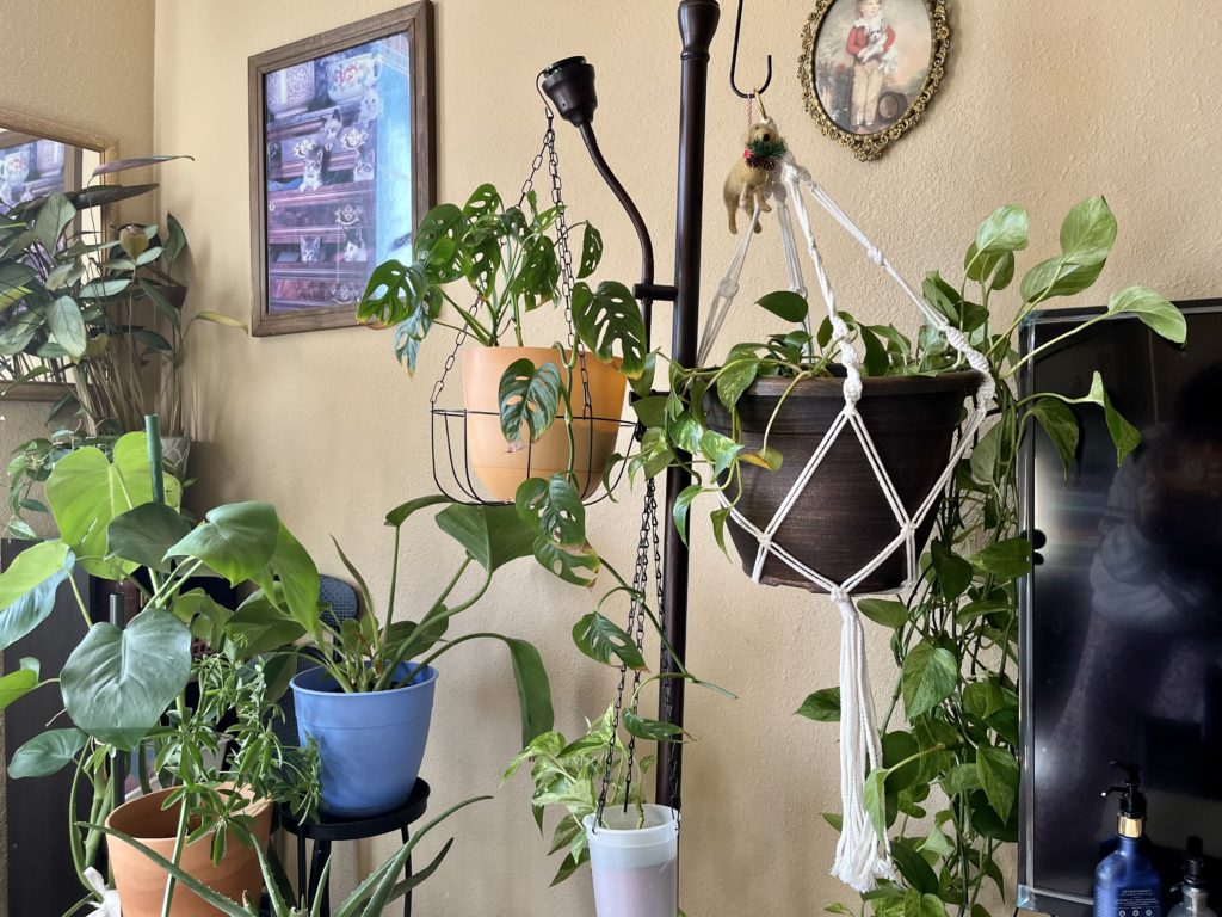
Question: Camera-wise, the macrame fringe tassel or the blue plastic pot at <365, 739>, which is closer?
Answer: The macrame fringe tassel.

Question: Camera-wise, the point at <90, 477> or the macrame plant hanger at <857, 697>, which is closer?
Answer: The macrame plant hanger at <857, 697>.

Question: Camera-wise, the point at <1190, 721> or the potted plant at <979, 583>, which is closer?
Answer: The point at <1190, 721>.

